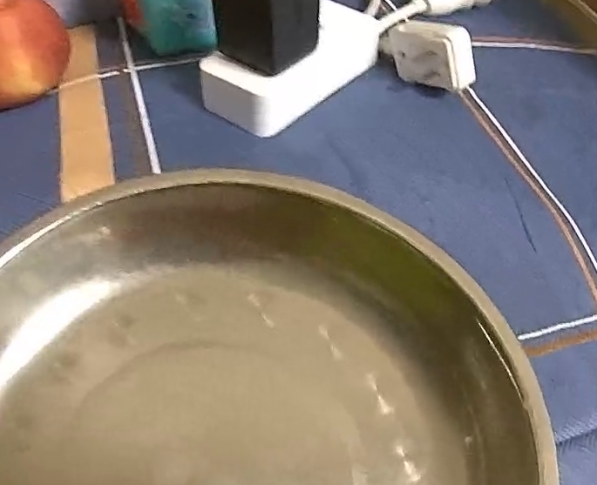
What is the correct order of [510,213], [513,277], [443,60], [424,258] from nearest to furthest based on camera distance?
[424,258] → [513,277] → [510,213] → [443,60]

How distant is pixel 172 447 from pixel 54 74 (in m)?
0.234

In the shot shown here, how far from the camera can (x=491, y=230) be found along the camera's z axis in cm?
25.2

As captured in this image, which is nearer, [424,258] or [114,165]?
[424,258]

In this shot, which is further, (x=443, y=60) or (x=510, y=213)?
(x=443, y=60)

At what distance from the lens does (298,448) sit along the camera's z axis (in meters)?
0.180

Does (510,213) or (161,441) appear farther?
(510,213)

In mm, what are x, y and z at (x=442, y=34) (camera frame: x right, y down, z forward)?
(86, -123, 286)

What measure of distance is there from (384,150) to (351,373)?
13.1 centimetres

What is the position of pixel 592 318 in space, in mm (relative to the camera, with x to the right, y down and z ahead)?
(143, 25, 229)

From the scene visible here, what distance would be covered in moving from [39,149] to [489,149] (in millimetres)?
246

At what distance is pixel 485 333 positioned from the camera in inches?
7.19

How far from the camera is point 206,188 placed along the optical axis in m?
0.212

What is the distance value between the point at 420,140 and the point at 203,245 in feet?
0.464

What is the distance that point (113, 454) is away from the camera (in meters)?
0.171

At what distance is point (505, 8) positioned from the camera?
428mm

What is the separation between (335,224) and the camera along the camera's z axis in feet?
0.696

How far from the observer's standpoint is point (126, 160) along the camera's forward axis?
256 mm

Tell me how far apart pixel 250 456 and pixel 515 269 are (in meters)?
0.150

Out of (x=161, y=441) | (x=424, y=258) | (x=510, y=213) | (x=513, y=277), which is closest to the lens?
(x=161, y=441)

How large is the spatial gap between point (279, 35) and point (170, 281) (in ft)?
0.433

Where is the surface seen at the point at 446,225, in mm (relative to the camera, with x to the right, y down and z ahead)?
(71, -11, 250)

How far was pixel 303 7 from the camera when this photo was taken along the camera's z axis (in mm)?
251
